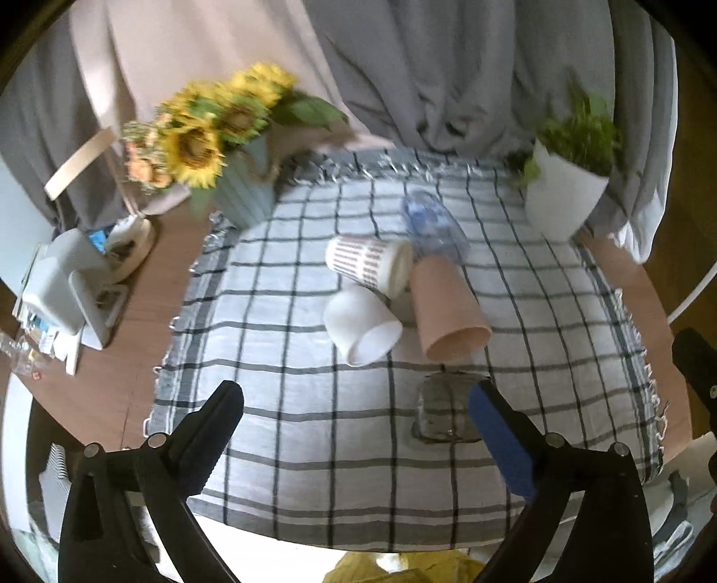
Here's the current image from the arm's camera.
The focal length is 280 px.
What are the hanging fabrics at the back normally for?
Covering a window

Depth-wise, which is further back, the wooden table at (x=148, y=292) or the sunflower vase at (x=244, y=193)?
The wooden table

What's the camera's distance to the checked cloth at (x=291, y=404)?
266 mm

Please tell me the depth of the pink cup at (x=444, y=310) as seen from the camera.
241 mm

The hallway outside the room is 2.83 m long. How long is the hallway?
The hallway is 2.83 m long.

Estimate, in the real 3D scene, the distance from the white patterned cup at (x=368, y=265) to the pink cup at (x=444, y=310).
94 mm

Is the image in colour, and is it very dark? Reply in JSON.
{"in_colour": true, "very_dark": false}

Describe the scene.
Several cups lie on a fringed, checked cloth spread over a wooden table. Sunflowers in a vase and a green plant in a white pot stand towards the back, in front of grey and pale curtains. Dark gripper fingers reach in from the bottom of the view.

